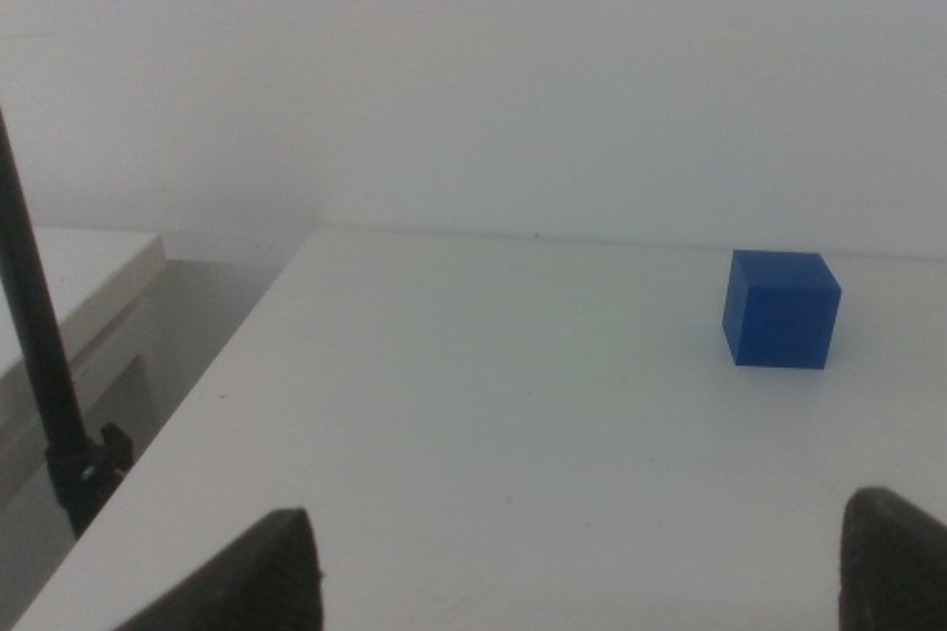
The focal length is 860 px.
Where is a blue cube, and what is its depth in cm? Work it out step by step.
Pixel: (785, 292)
Opposite edges: (778, 367), (784, 253)
Span in the image = sqrt((784 - 778)**2 + (367 - 253)**2) = 114 px
True span ~ 6.6 cm
Depth = focal length * true span / span in the image = 860 * 6.6 / 114 = 49.8 cm
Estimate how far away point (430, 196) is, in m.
0.635
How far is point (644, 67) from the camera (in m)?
0.577
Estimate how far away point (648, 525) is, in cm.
37.1
